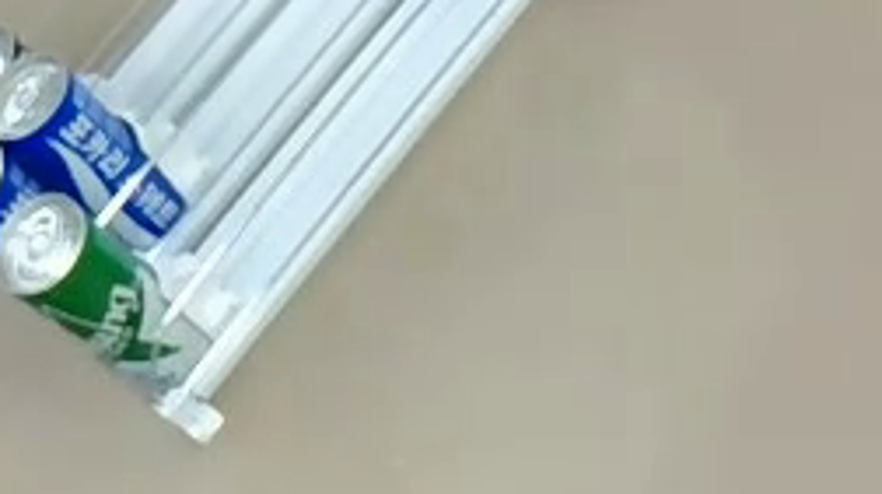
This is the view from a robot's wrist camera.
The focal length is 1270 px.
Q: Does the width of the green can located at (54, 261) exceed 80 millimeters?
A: no
